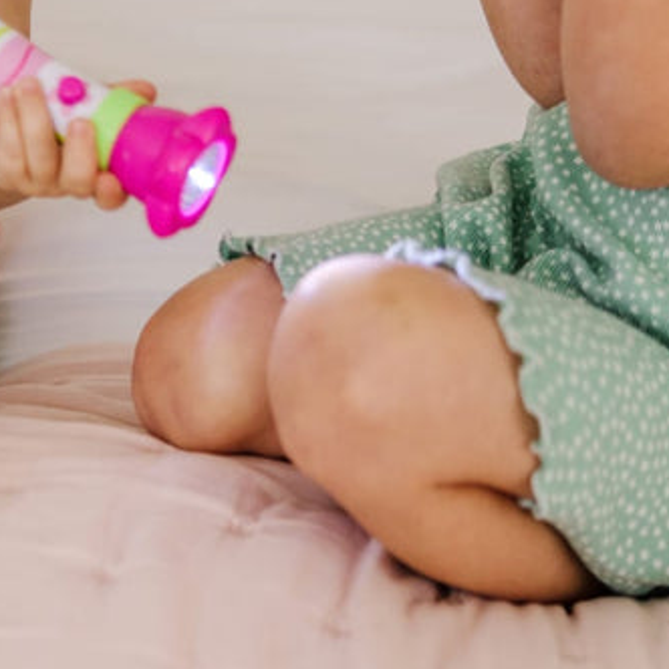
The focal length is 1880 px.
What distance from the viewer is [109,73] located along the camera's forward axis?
4.98ft

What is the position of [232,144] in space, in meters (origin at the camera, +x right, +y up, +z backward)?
(-0.05, 0.09, -0.92)

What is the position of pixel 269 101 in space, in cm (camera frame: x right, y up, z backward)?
(-5, 19, -151)

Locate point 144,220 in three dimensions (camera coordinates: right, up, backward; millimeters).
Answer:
(-136, 82, -1344)

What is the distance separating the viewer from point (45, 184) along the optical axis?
3.11ft

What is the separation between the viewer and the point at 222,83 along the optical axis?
5.02ft

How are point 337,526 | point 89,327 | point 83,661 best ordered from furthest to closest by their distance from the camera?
1. point 89,327
2. point 337,526
3. point 83,661

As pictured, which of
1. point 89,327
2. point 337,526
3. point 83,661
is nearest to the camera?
point 83,661

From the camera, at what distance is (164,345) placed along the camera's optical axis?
3.52 ft

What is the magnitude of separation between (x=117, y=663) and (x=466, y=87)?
2.68ft

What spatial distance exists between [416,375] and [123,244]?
19.5 inches

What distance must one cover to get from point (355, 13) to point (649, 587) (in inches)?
31.0

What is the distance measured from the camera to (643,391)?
3.03ft

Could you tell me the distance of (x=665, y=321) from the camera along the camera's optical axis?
3.20ft

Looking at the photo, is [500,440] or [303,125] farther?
[303,125]

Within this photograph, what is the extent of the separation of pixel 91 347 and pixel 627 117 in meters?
0.46

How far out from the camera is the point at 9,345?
4.15 feet

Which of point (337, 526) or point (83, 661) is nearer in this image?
point (83, 661)

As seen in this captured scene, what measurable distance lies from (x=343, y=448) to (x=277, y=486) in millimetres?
128

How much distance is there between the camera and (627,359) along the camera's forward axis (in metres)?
0.92

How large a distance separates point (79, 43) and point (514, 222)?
1.89 feet

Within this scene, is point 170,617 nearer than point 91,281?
Yes

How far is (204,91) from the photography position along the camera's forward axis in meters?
1.51
